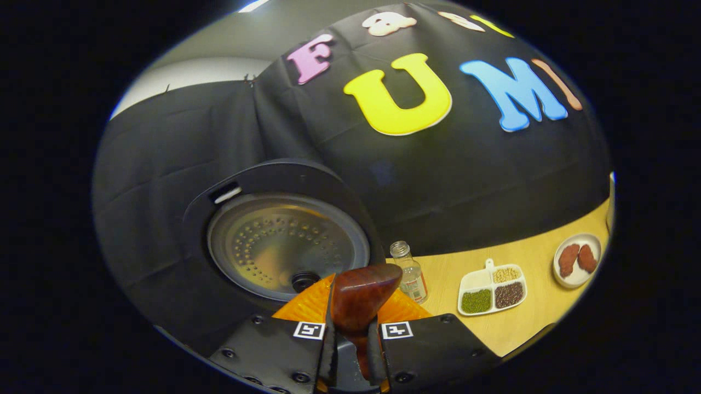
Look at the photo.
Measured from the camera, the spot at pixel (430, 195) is 0.51m away.
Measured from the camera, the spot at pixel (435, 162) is 0.47m away.
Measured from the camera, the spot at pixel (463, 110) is 0.38m away.
